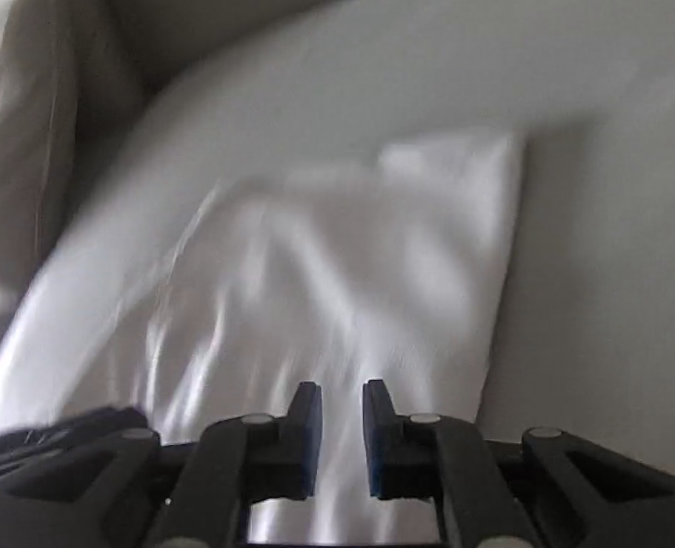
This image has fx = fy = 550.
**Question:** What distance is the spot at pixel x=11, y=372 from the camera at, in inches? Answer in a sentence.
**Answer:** The distance from the camera to the spot at pixel x=11, y=372 is 19.6 inches.

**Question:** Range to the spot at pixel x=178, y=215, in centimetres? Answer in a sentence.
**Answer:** Along the camera's viewing axis, the spot at pixel x=178, y=215 is 47.4 centimetres out.

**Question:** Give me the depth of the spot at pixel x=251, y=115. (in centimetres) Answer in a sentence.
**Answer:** The depth of the spot at pixel x=251, y=115 is 50.6 centimetres.

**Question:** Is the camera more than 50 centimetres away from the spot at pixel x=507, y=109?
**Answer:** No.

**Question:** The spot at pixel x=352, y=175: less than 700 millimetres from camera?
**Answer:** Yes.

